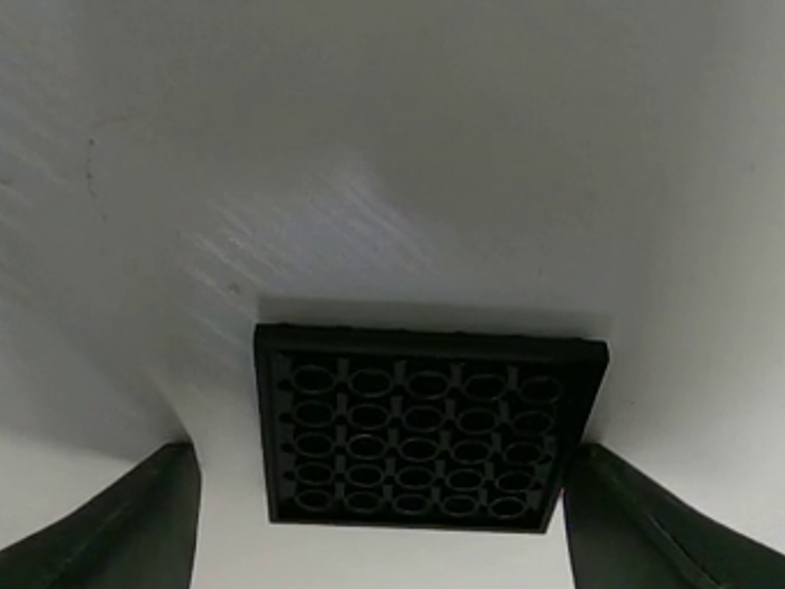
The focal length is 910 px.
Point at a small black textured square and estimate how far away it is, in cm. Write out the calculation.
Pixel: (398, 428)
Edges: (260, 422), (581, 435)
Size in the image = √((581 − 260)² + (435 − 422)²) = 321 px
Physical size ≈ 4.8 cm
Distance = focal length × physical size / size in the image = 910 × 4.8 / 321 = 13.6 cm
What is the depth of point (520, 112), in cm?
9.7
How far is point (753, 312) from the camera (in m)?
0.12
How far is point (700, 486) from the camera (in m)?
0.15
